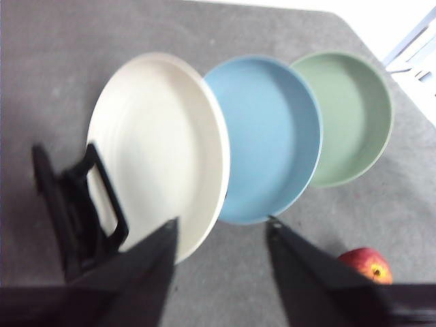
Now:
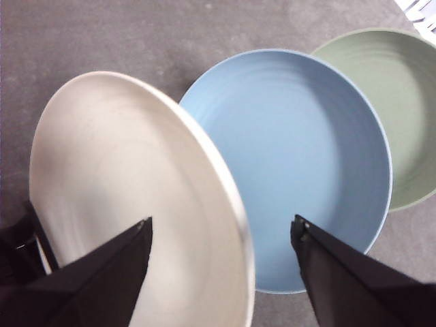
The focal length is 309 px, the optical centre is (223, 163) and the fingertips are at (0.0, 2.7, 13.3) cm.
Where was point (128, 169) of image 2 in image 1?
[158, 125]
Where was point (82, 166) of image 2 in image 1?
[127, 125]
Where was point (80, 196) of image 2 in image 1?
[123, 147]
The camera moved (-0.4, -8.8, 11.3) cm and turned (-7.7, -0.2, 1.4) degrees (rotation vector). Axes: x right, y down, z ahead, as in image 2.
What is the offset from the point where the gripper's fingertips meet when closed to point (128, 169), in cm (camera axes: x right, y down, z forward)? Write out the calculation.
Same point in image 1: (158, 125)
Lens distortion: small
Corrected for the turn = (158, 125) rotated by (7.7, 0.2, -1.4) degrees = (156, 84)
Parallax in y = 84 − 169 = -85 px
Pixels from centre = 84 − 163 = -79 px
Depth = (focal length × move down − pixels from centre × move ahead) ÷ parallax = (309 × (-8.8) − (-79) × 11.3) ÷ (-85) = (-2719.2 − (-892.7)) ÷ (-85) = -1826.5 ÷ (-85) = 21.5 cm
Right of the camera = (x − centre x) × depth ÷ focal length = (128 − 223) × 21.5 ÷ 309 = -6.6 cm
Down from the camera = (y − centre y) × depth ÷ focal length = (169 − 163) × 21.5 ÷ 309 = 0.4 cm
From the fingertips = (right, down, depth) − fingertips = (-6.6, 0.4, 21.5) − (0.0, 2.7, 13.3) = (-6.6, -2.3, 8.2) cm
Between the fingers? no
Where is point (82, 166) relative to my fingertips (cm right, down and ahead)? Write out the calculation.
Same point in image 1: (127, 125)
Lens distortion: small
Corrected for the turn = (127, 125) rotated by (7.7, 0.2, -1.4) degrees = (124, 84)
Parallax in y = 84 − 166 = -82 px
Pixels from centre = 84 − 163 = -79 px
Depth = (focal length × move down − pixels from centre × move ahead) ÷ parallax = (309 × (-8.8) − (-79) × 11.3) ÷ (-82) = (-2719.2 − (-892.7)) ÷ (-82) = -1826.5 ÷ (-82) = 22.3 cm
Right of the camera = (x − centre x) × depth ÷ focal length = (82 − 223) × 22.3 ÷ 309 = -10.2 cm
Down from the camera = (y − centre y) × depth ÷ focal length = (166 − 163) × 22.3 ÷ 309 = 0.2 cm
From the fingertips = (right, down, depth) − fingertips = (-10.2, 0.2, 22.3) − (0.0, 2.7, 13.3) = (-10.2, -2.5, 9.0) cm
Between the fingers? no
